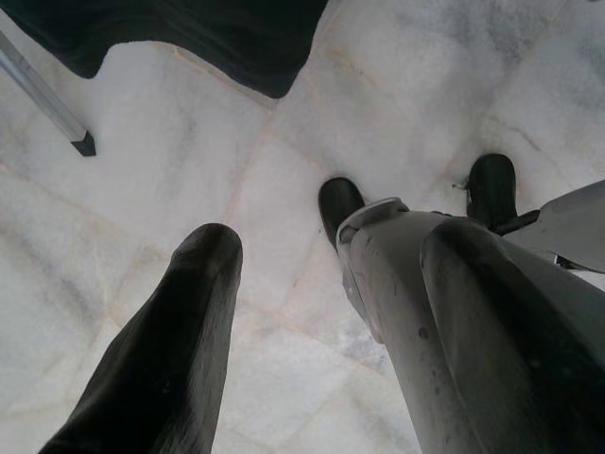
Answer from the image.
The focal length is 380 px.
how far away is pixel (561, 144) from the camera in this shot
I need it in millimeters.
Depth: 567 millimeters.
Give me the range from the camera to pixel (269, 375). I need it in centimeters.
63.7 centimeters, roughly.
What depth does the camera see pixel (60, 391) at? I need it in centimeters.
It's roughly 65.4 centimeters from the lens.
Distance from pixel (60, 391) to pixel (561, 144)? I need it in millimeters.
Around 919 millimeters.
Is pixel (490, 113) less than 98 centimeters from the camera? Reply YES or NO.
YES
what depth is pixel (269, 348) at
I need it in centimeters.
I'd say 62.8 centimeters.
